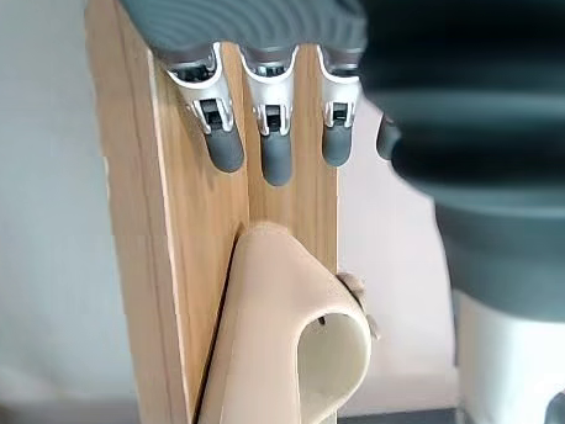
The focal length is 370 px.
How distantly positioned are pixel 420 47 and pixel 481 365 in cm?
5.6

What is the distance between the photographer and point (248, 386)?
10.4 centimetres

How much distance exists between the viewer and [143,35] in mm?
74

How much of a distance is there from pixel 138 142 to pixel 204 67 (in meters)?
0.02

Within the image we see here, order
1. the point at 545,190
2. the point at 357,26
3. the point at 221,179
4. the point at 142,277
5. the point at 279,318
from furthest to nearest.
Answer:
1. the point at 221,179
2. the point at 279,318
3. the point at 142,277
4. the point at 357,26
5. the point at 545,190

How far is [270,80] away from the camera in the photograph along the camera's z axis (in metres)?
0.12

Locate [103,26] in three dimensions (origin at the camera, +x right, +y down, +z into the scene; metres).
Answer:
(-0.034, -0.035, 0.074)

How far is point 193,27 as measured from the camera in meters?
0.07

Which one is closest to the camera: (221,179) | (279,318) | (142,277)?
(142,277)

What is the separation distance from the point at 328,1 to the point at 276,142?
0.10 metres

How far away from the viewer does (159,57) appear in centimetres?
8.0

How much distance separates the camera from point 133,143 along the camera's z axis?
0.08 meters

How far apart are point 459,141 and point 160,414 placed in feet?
0.32

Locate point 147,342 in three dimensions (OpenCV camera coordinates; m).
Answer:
(-0.034, 0.033, 0.094)

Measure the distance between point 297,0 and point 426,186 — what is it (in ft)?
0.13

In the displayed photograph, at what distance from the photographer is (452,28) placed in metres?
0.05

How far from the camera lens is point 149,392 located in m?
0.10

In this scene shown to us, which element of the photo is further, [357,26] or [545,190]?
[357,26]

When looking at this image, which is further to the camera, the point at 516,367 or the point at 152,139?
the point at 152,139

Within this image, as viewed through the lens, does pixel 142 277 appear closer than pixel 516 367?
No

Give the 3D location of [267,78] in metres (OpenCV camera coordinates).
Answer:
(-0.005, -0.040, 0.114)

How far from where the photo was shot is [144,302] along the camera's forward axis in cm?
9.2

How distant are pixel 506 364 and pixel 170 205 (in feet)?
0.25
